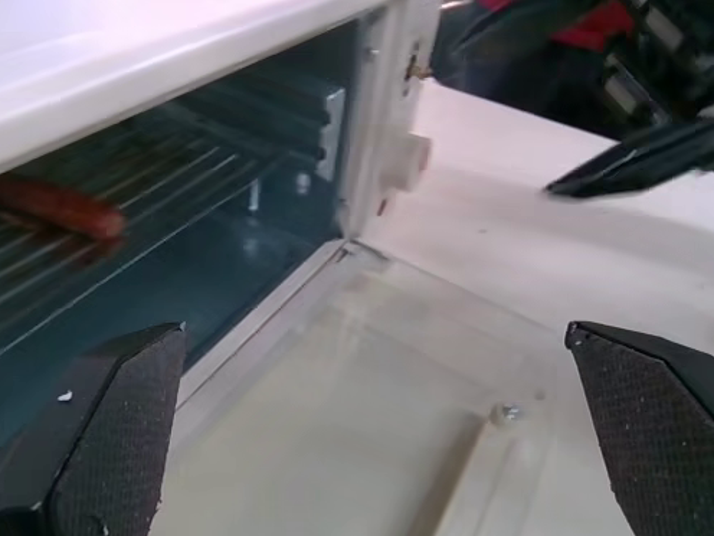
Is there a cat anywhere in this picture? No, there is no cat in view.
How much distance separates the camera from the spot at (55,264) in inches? 9.8
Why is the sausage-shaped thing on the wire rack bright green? It's actually reddish-orange.
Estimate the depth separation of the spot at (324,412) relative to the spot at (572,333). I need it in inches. 7.2
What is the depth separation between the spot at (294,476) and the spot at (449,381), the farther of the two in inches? 2.4
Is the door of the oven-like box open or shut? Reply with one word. Open
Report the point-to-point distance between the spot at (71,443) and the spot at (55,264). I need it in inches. 8.5
